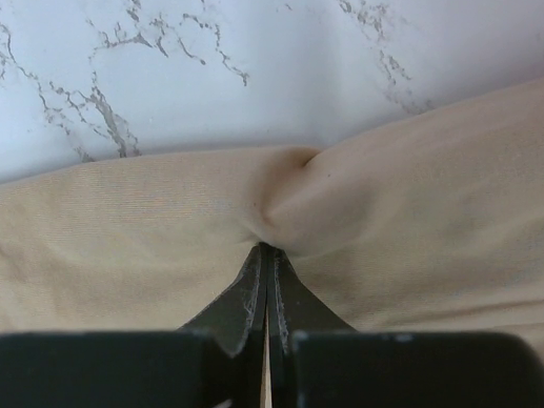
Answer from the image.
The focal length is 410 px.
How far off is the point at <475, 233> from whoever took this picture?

roughly 135mm

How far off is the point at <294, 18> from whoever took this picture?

roughly 138mm

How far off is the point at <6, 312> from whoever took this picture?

roughly 163mm

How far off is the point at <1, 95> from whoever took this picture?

roughly 151mm

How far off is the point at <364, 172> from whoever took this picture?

roughly 130mm

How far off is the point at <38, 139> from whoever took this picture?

roughly 153mm

